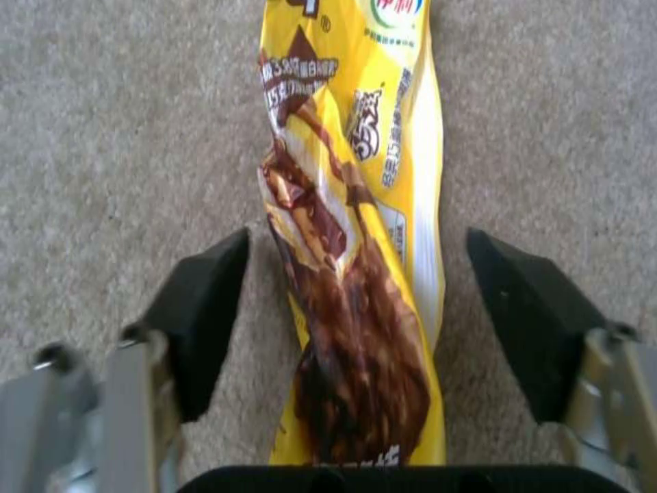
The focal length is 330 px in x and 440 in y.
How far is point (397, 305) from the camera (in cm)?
9.1
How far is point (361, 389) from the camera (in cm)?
9.3
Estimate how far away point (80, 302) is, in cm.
13.0
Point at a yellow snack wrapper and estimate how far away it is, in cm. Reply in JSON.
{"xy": [356, 226], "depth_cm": 9.9}
